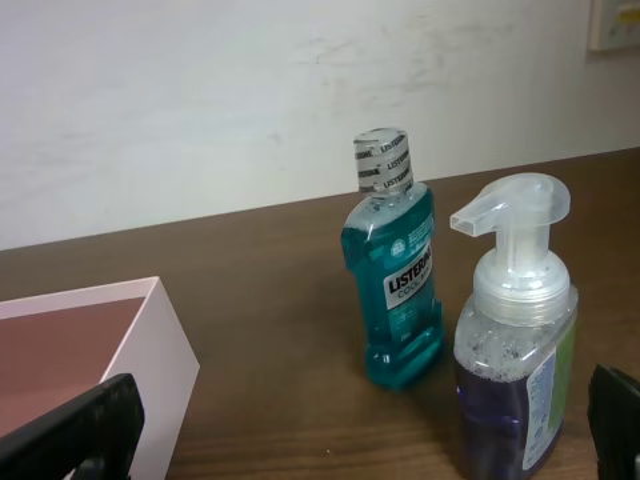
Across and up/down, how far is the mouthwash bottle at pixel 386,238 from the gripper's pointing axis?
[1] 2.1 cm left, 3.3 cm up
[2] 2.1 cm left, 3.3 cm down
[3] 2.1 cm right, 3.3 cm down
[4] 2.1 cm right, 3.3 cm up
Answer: [3]
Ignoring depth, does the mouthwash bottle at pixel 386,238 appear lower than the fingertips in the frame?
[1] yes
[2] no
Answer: [2]
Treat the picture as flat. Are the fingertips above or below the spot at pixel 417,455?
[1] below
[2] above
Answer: [2]
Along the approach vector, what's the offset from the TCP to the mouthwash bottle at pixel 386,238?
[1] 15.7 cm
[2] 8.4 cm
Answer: [1]
